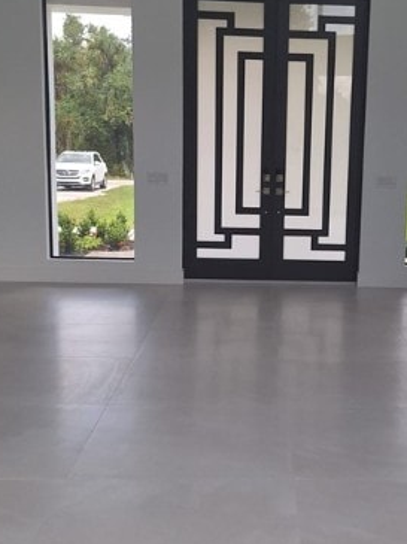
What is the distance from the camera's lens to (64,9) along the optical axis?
22.9 feet

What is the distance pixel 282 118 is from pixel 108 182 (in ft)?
6.15

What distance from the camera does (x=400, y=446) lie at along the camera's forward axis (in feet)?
10.4

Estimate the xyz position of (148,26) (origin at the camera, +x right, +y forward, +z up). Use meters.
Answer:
(-0.52, 6.72, 2.37)

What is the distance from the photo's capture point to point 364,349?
4.78m

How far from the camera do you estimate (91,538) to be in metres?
2.45

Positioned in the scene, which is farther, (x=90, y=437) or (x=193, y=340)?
(x=193, y=340)

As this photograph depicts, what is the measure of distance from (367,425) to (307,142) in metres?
4.03

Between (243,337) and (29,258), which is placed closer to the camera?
(243,337)

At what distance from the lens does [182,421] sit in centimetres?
350

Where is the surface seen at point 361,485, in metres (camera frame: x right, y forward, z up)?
(0.65, 2.79, -0.88)

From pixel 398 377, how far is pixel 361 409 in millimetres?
634

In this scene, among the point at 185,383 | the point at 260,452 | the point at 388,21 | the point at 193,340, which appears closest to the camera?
the point at 260,452

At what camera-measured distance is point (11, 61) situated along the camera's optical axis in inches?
271

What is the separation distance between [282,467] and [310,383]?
1143 millimetres

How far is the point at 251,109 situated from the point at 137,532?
5126 millimetres

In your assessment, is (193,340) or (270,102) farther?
(270,102)

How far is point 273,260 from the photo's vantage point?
278 inches

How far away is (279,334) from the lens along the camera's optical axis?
5168 millimetres

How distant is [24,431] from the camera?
341 centimetres

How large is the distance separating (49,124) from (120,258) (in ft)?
4.88

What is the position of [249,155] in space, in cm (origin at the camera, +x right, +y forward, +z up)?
(47, 693, 117)

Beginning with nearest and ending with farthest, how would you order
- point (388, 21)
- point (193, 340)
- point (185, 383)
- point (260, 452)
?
point (260, 452), point (185, 383), point (193, 340), point (388, 21)
